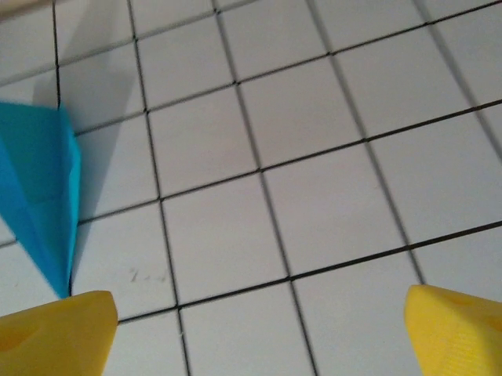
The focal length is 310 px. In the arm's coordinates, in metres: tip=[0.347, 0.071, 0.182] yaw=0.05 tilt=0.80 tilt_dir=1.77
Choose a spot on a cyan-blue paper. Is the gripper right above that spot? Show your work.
Cyan-blue paper: at (39, 148)
Spot straight below the gripper: (289, 299)
Offset right in the image ≈ -0.238 m
Offset up in the image ≈ 0.144 m
Image right, in the arm's axes = (cos(yaw), sin(yaw)) = (cos(0.05), sin(0.05)) = (0.999, 0.050)
Image up, in the arm's axes = (-sin(yaw), cos(yaw)) = (-0.050, 0.999)
Move = offset right * image right + offset up * image up = -0.238 * (0.999, 0.050) + 0.144 * (-0.050, 0.999) = (-0.245, 0.132) m
New position = tip + move = (0.347, 0.071) + (-0.245, 0.132) = (0.102, 0.203) m
Distance to move = sqrt((-0.245)^2 + 0.132^2) = 0.278 m
Lined up (within 0.02 m)? 0.278 >= 0.02, so no
